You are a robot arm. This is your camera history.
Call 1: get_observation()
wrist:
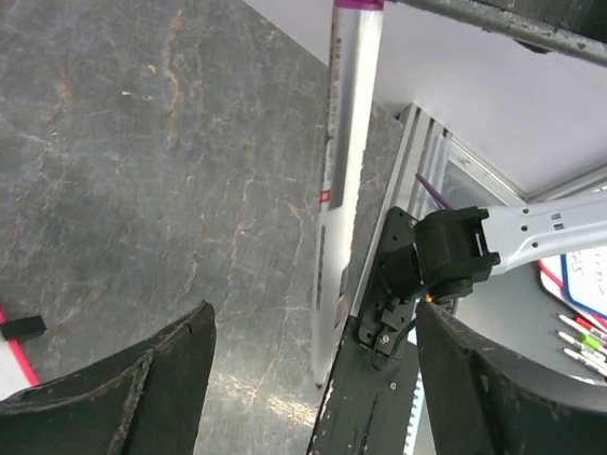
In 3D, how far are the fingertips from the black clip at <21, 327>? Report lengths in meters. 0.267 m
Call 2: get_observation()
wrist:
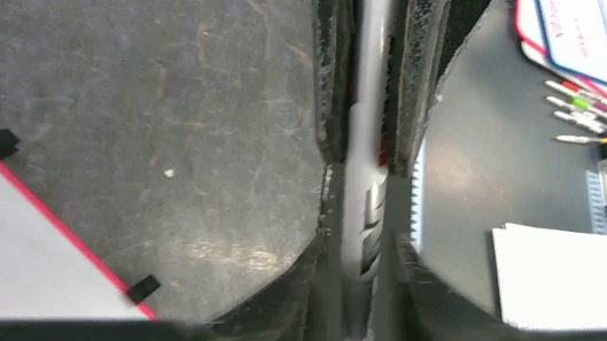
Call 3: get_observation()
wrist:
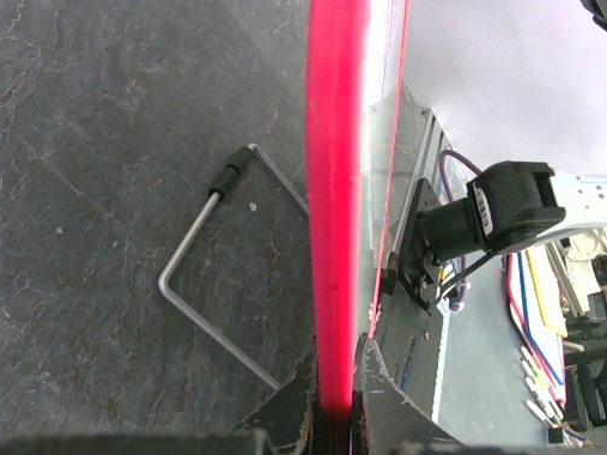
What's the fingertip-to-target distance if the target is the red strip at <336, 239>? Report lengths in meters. 0.090 m
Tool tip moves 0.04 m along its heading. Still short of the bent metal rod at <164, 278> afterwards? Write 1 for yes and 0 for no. 1
